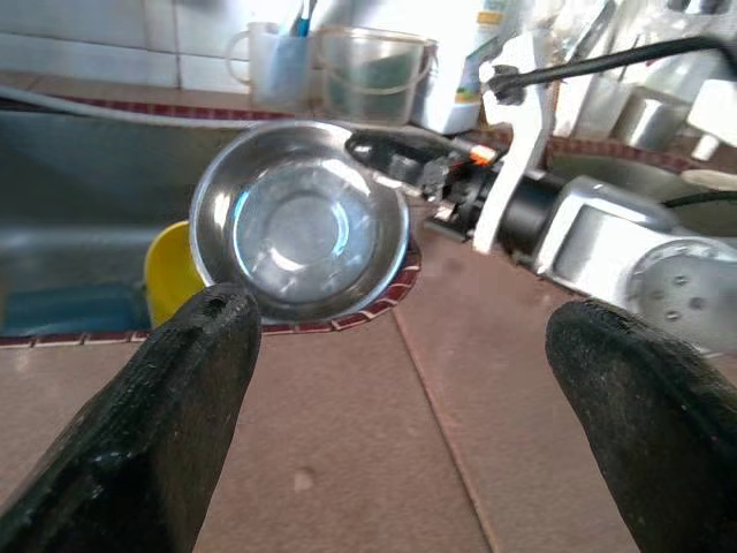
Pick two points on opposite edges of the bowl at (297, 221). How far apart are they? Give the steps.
Real size ≈ 14.4 cm
Endpoints: (190, 221), (408, 221)
Size in the image = 408 - 190 = 218 px
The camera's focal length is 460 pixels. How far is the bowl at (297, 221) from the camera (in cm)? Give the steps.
Depth = focal length * real size / size in the image = 460 * 14.4 / 218 = 30.4 cm
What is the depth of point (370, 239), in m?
0.323
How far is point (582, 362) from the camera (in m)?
0.087
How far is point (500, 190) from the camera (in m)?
0.257
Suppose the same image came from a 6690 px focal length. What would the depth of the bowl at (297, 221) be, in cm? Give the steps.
Depth = focal length * real size / size in the image = 6690 * 14.4 / 218 = 441.9 cm
